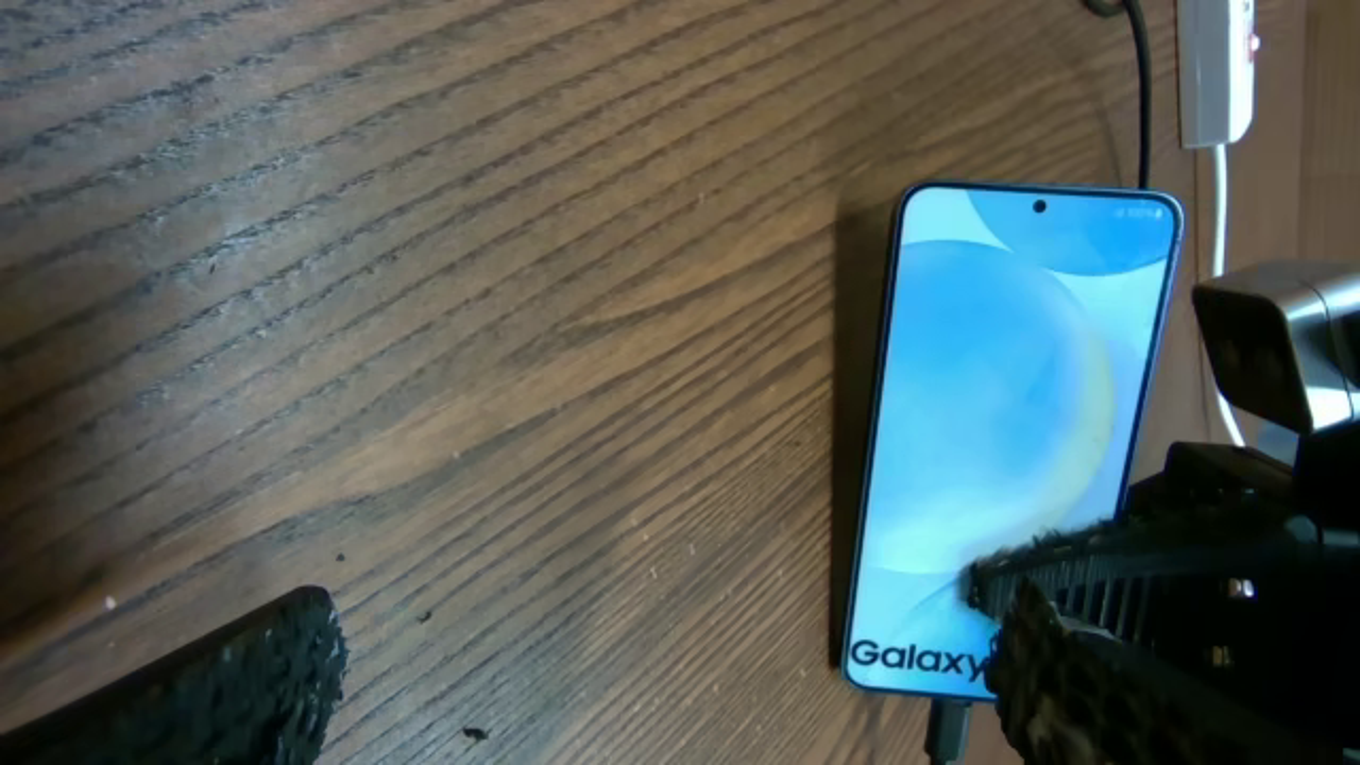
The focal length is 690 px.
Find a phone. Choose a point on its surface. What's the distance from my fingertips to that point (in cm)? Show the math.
Where the fingertips would meet: pixel (674, 629), depth ≈ 9.5 cm
Phone: pixel (1031, 266), depth ≈ 18.4 cm
Forward = object depth - fingertip depth = 18.4 - 9.5 = 8.9 cm
Right of the fingertips ≈ 9.5 cm
Down from the fingertips ≈ -6.5 cm
Total distance = √(forward² + right² + down²) = √(8.9² + 9.5² + (-6.5)²) = 14.6 cm
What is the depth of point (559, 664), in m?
0.15
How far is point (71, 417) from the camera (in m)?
0.10
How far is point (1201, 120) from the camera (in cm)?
40.8
